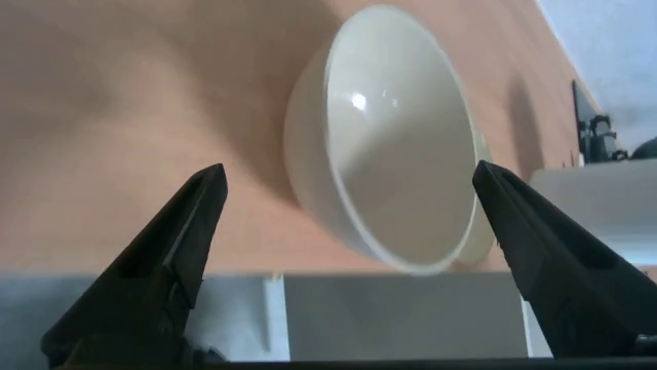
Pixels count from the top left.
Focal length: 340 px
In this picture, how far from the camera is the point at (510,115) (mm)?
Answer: 562 millimetres
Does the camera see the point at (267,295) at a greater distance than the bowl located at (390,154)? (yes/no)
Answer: yes
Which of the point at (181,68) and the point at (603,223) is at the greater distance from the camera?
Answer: the point at (603,223)
